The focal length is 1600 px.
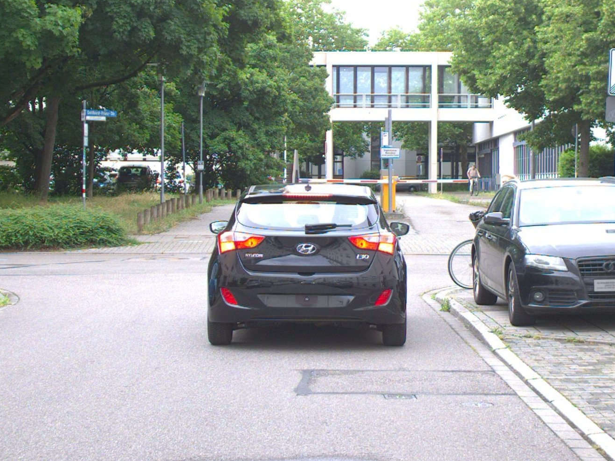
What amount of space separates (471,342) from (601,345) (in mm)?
1294

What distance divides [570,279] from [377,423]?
535cm

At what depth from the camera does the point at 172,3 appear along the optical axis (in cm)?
3850

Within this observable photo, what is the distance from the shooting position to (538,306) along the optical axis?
15261mm

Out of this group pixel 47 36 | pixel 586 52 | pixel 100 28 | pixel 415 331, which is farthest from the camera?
pixel 586 52

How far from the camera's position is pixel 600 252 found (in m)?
14.9

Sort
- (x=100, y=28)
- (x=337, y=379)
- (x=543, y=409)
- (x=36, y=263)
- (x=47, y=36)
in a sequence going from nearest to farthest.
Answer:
1. (x=543, y=409)
2. (x=337, y=379)
3. (x=36, y=263)
4. (x=47, y=36)
5. (x=100, y=28)

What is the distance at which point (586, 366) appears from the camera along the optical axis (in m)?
13.0

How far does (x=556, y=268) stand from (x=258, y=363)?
355cm

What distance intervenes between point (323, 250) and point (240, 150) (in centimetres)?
5565

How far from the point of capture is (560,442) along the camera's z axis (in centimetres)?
927

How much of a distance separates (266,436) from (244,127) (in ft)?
188

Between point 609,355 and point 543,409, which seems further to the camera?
point 609,355

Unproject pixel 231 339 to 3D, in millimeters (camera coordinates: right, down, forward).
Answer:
(-667, 955, 14160)

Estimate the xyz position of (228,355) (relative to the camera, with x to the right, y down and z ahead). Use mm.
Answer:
(-675, 1056, 13615)

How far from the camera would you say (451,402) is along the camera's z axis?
36.1 ft

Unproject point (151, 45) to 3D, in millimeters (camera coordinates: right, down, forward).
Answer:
(-4397, -5176, 44941)

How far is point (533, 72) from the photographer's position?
2260 inches

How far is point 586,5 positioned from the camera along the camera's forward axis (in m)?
51.9

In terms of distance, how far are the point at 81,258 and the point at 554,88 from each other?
34419 millimetres

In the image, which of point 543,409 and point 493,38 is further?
point 493,38

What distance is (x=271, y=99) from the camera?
227 ft

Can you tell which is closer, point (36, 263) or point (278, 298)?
point (278, 298)
